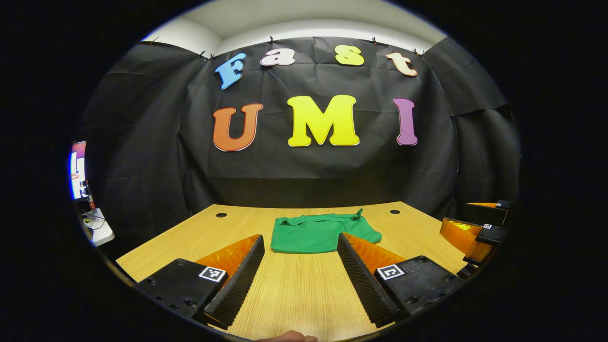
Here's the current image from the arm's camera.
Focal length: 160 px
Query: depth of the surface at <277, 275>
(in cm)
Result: 27.2
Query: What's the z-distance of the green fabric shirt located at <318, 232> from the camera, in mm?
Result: 469
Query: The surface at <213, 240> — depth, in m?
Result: 0.397
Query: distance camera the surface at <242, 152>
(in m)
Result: 0.725
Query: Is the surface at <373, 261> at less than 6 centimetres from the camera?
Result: no
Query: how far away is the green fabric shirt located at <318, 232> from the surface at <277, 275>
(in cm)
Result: 23.1
